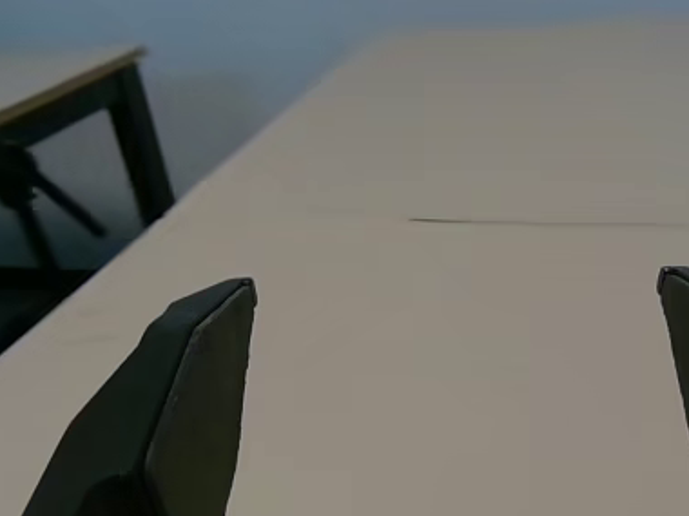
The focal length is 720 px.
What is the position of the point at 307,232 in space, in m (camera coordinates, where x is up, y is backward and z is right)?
(0.017, -0.483, -0.024)

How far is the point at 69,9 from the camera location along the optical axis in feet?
4.930

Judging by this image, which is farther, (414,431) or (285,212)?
(285,212)

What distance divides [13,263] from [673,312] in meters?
2.214

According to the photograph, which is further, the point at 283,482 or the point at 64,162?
the point at 64,162

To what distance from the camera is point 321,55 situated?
1354mm

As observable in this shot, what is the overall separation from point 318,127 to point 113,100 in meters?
0.597

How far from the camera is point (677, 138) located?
1.778ft

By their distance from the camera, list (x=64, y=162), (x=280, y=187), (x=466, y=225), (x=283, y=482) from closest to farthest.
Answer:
(x=283, y=482), (x=466, y=225), (x=280, y=187), (x=64, y=162)

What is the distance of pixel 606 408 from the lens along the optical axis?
0.949 feet

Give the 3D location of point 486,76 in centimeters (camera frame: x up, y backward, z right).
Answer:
(19.8, -77.2, 15.6)

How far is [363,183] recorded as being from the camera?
1.791ft

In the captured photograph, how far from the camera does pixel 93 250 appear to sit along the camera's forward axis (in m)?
1.974

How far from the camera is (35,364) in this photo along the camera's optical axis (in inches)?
14.99

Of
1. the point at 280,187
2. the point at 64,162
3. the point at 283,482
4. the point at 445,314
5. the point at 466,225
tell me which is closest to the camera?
the point at 283,482

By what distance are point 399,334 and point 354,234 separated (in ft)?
0.409

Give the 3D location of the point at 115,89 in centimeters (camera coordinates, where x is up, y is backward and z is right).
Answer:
(26.5, -116.2, -35.7)

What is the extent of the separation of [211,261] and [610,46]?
0.596 m

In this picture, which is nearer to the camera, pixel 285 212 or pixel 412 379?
pixel 412 379

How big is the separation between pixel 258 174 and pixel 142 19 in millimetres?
1023

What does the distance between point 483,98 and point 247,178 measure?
0.858 ft

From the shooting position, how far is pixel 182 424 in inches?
3.59

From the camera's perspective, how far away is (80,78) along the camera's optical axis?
1090 millimetres
